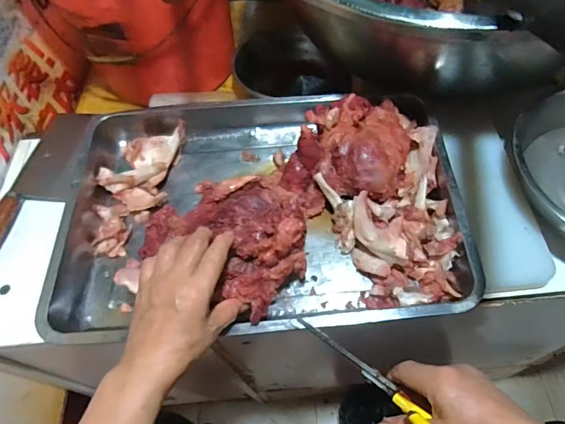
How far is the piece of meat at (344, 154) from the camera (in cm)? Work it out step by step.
Edges: (297, 146), (412, 146)
Real size ≈ 15.2 cm
Apparent size = 412 - 297 = 115 px
Focal length ≈ 410 px
Depth = focal length · real size / apparent size = 410 · 15.2 / 115 = 54.2 cm
